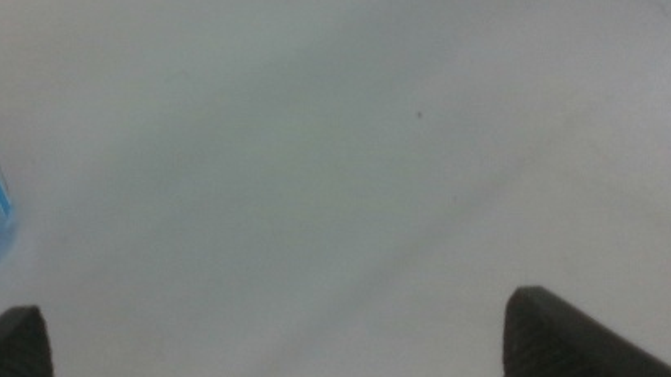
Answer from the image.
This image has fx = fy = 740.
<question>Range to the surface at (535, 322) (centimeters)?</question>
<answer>11.0 centimeters.</answer>
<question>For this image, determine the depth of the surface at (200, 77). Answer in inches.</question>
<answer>I'd say 19.5 inches.</answer>
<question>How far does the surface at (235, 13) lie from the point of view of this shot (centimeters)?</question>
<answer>Approximately 54.8 centimeters.</answer>
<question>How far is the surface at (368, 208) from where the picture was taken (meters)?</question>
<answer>0.419 meters or so.</answer>
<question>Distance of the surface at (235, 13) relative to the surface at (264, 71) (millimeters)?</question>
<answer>I'd say 74 millimeters.</answer>
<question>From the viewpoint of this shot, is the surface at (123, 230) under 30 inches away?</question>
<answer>yes</answer>
